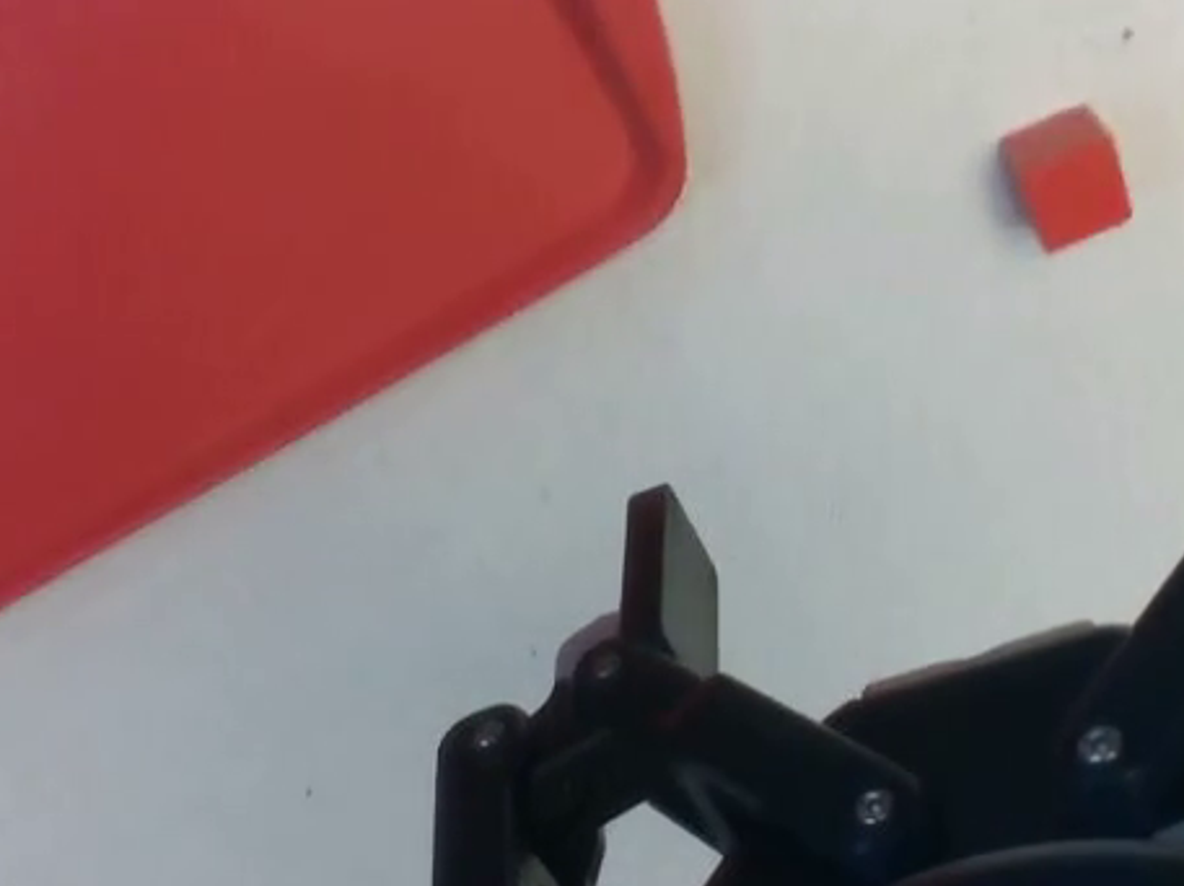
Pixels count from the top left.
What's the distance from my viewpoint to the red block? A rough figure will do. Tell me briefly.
Close to 480 mm.
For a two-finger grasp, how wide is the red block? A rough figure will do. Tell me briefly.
Somewhere near 31 mm.
